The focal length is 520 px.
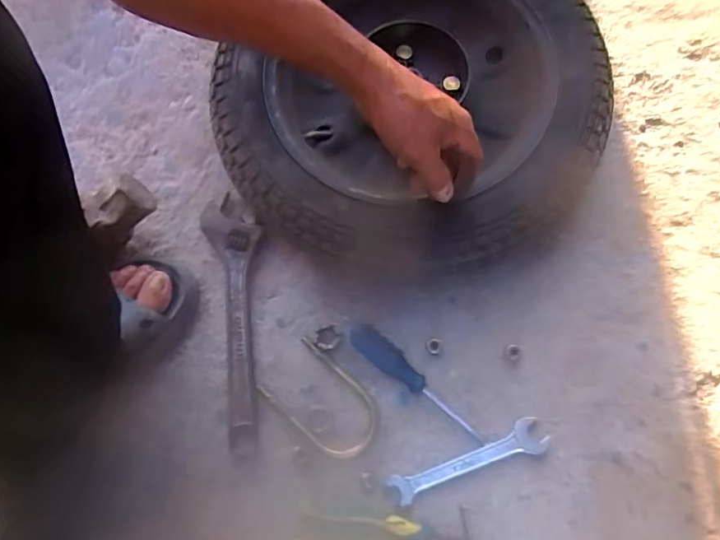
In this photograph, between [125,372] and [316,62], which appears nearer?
[316,62]

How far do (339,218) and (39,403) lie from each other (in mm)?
382

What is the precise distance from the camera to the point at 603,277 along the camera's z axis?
0.57 meters

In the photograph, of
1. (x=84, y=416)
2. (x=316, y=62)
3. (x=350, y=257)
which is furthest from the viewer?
(x=84, y=416)

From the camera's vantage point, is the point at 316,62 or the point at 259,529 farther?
the point at 259,529

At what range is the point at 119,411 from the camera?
1.921 feet

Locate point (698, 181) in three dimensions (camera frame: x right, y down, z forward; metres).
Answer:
(0.407, -0.106, 0.606)

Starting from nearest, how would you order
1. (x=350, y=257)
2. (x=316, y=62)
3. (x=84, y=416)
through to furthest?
(x=316, y=62) < (x=350, y=257) < (x=84, y=416)

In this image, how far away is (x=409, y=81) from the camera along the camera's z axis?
0.43 metres

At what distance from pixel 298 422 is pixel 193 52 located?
19.17 inches

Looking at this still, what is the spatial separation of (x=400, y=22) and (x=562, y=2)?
184 millimetres

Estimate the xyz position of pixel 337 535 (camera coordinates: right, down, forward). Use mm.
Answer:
(-22, 266, 523)

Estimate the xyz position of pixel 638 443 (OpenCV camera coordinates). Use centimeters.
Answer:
(29.4, 18.3, 53.4)

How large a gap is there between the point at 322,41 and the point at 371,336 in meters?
0.30

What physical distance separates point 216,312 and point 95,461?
205mm

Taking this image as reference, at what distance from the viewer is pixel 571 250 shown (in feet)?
1.91

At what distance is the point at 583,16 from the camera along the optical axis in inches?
22.42

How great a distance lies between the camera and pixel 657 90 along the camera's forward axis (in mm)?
639

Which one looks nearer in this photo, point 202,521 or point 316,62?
point 316,62

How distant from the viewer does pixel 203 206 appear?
0.64 meters

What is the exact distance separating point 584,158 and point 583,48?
0.13 m

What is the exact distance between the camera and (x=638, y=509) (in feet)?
1.70

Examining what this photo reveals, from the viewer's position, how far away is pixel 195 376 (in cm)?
58.8
